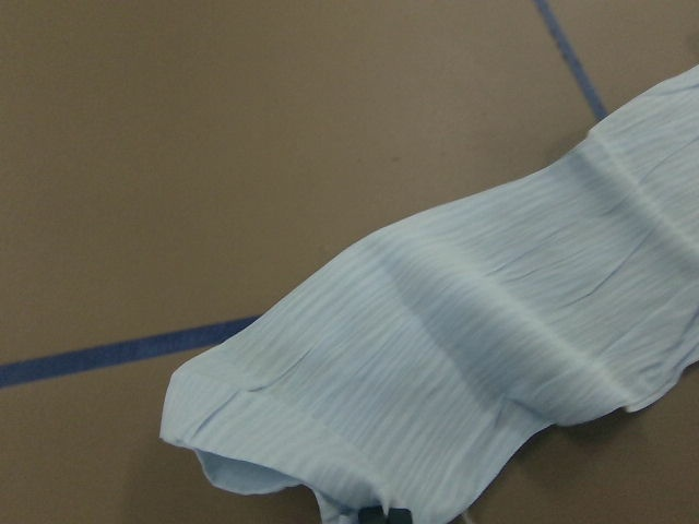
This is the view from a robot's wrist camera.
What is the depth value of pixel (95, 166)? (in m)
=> Depth: 0.255 meters.
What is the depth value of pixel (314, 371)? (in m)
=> Depth: 0.217 meters.
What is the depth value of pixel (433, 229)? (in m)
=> Depth: 0.257 meters.
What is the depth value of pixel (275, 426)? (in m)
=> Depth: 0.198 meters.
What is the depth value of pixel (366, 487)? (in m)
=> Depth: 0.176 meters.
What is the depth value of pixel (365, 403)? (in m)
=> Depth: 0.217 meters.
